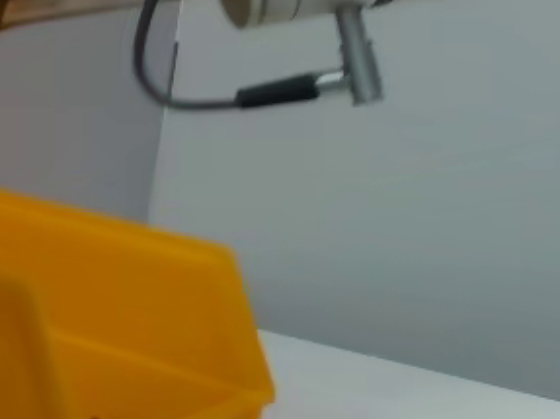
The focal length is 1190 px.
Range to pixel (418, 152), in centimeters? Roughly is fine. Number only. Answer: 91
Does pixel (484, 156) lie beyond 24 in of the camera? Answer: yes
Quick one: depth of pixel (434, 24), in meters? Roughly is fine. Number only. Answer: 0.90
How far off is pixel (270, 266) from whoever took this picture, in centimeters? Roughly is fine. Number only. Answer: 93
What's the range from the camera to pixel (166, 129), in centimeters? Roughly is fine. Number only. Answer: 93
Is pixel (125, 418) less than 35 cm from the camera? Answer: no
